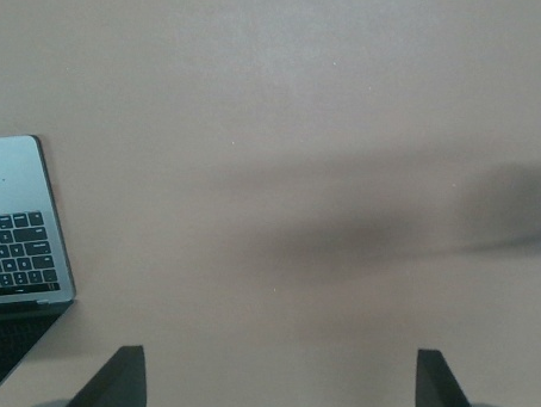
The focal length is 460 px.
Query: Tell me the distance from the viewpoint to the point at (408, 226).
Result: Estimated at 54.8 cm.
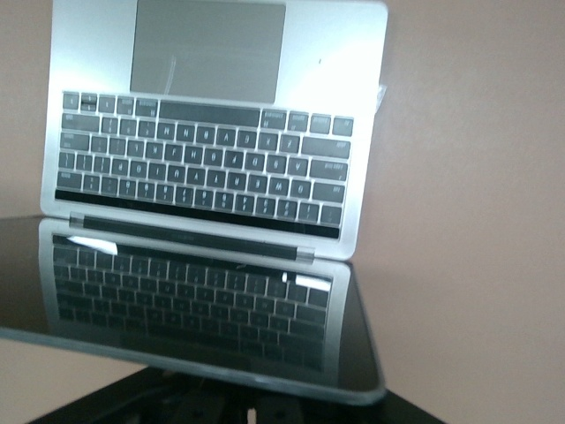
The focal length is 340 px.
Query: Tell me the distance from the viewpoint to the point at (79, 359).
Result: Estimated at 34.1 cm.
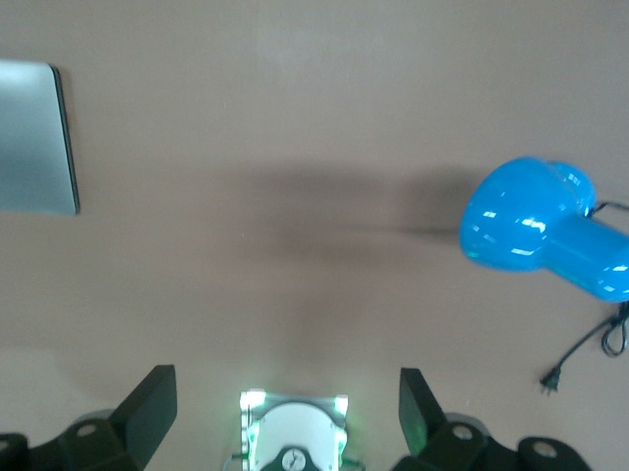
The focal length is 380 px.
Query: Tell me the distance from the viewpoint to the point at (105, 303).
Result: Estimated at 63.8 cm.
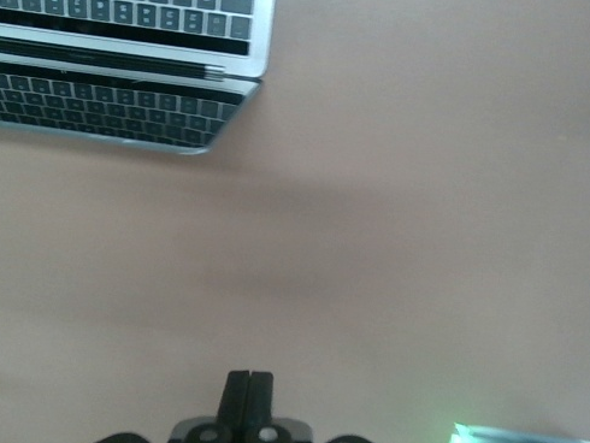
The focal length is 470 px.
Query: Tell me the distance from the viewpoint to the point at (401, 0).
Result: Estimated at 36.4 cm.
